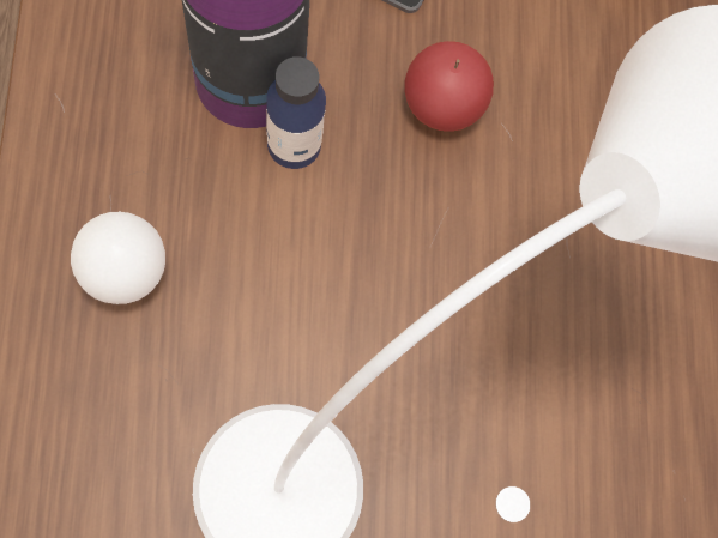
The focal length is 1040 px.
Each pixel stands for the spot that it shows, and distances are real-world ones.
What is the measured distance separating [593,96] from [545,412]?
0.27 m

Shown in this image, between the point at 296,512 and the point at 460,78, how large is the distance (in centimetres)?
34.0

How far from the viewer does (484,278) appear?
0.41 meters

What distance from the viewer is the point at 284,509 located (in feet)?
2.38

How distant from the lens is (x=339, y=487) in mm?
733

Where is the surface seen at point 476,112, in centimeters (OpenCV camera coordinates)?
(9.0, -12.0, 79.5)

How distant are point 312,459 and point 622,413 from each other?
0.24 meters

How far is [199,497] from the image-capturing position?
724 millimetres

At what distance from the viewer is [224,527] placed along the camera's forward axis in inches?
28.31

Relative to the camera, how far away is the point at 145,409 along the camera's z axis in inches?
29.75

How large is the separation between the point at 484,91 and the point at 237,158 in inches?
7.81

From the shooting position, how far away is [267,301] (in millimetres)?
786

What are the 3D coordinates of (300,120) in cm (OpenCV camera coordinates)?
(-4.2, -10.5, 73.6)

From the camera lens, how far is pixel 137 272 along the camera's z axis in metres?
0.73

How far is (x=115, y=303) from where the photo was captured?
0.74 meters

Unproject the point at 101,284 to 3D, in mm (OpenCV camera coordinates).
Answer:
(-180, 11, 725)
